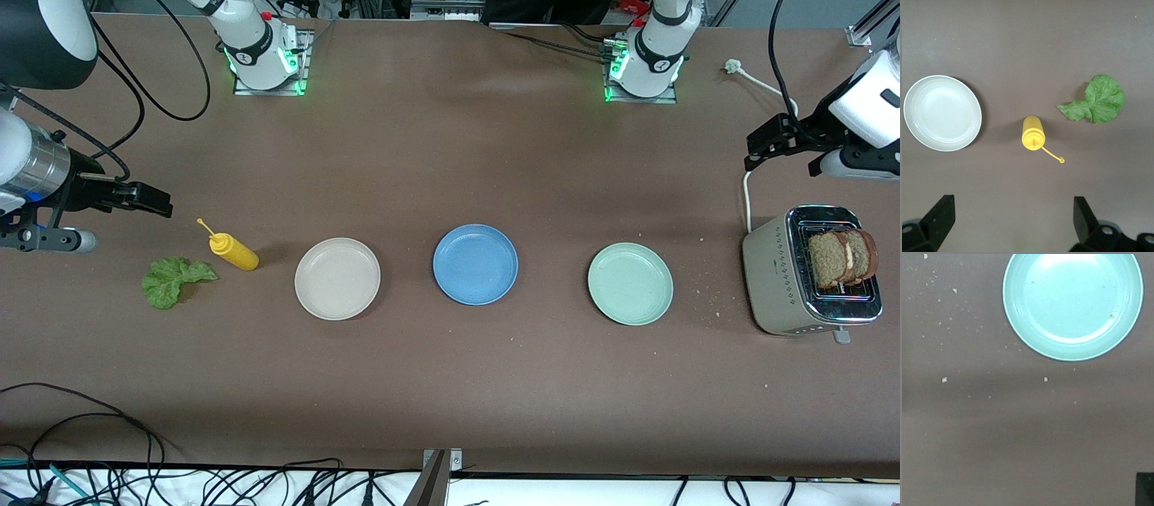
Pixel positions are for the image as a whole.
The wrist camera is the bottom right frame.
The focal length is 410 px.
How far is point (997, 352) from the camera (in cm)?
61.5
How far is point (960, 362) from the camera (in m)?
0.61
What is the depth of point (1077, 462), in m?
0.64
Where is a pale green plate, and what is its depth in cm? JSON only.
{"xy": [1073, 290], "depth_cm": 60.0}
